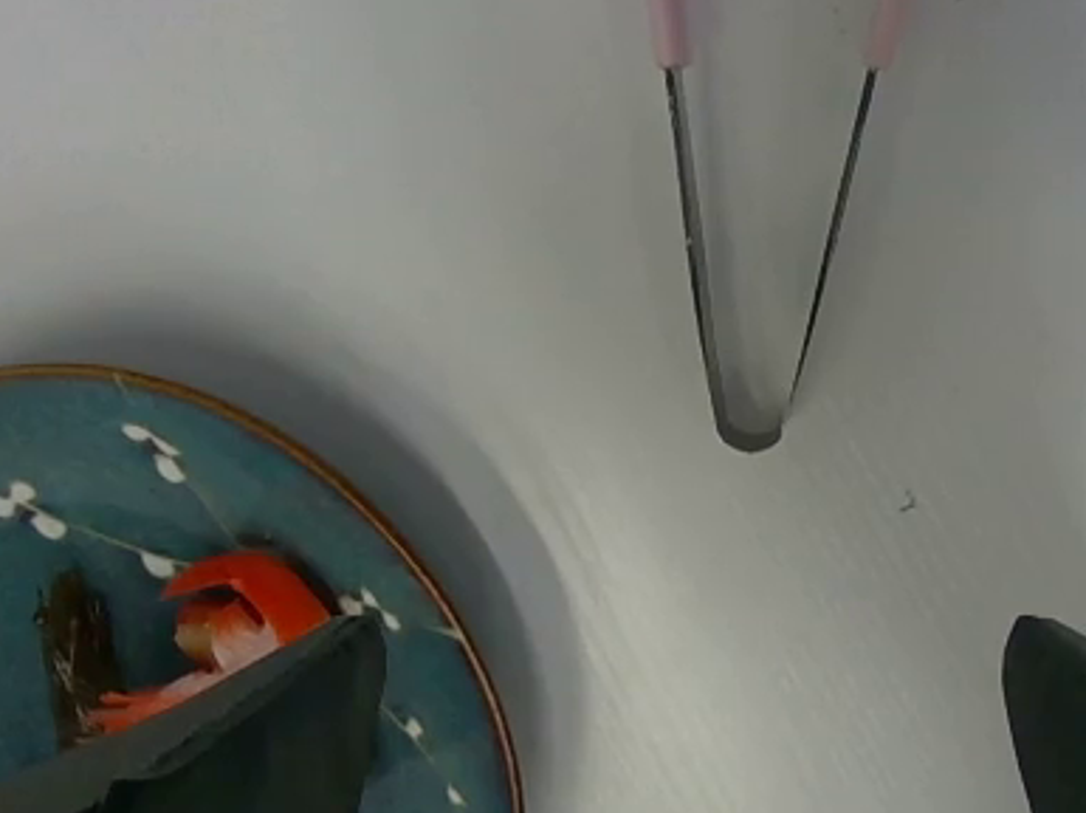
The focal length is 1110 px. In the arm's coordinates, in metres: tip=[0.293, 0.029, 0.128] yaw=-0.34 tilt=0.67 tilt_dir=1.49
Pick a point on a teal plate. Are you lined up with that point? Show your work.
Teal plate: at (18, 475)
Where the gripper would land if lowered vertically: (794, 471)
Error right in the picture ~ -0.195 m
Error up in the picture ~ -0.002 m
Picture right, in the arm's axes = (cos(yaw), sin(yaw)) = (cos(-0.34), sin(-0.34)) = (0.943, -0.333)
Picture up, in the arm's axes = (-sin(yaw), cos(yaw)) = (0.333, 0.943)
Move = error right * picture right + error up * picture up = -0.195 * (0.943, -0.333) + (-0.002) * (0.333, 0.943) = (-0.185, 0.063) m
Goal = tip + move = (0.293, 0.029) + (-0.185, 0.063) = (0.108, 0.092) m
Length of the move = sqrt((-0.185)**2 + 0.063**2) = 0.195 m
Lined up (within 0.02 m)? 0.195 >= 0.02, so no
